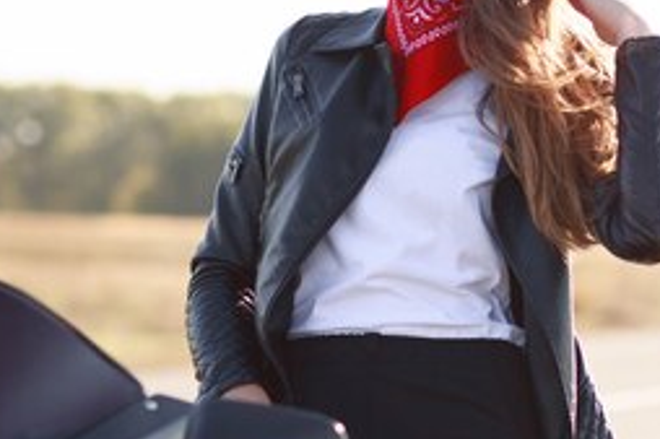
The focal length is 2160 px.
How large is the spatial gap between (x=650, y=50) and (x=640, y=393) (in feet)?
44.0

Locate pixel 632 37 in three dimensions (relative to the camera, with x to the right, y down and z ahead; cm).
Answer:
(44, -27, 319)

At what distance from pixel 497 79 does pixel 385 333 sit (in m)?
0.40

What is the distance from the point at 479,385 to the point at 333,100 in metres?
0.47

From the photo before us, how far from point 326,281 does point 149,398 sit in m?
0.77

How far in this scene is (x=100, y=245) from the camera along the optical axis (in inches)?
2377

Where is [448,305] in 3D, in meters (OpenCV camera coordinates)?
(0.17, 0.12, 3.12)

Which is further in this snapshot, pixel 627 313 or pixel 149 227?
pixel 149 227

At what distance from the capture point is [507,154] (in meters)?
3.14

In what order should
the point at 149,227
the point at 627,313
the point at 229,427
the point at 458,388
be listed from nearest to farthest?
the point at 229,427
the point at 458,388
the point at 627,313
the point at 149,227

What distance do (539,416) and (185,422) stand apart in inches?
38.7

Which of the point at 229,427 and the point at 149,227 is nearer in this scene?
the point at 229,427

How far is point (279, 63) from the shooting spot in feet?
10.9

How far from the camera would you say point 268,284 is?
316 cm

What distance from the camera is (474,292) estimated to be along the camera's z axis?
3.16 metres

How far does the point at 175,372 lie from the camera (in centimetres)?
1715

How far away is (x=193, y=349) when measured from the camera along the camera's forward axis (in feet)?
10.6

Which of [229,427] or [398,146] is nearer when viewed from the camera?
[229,427]

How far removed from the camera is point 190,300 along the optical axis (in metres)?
3.31

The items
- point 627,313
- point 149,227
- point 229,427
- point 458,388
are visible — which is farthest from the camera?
point 149,227

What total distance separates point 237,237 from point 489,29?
512mm

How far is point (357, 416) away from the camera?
3.09 metres

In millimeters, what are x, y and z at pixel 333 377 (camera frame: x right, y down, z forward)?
(6, 228, 3113)
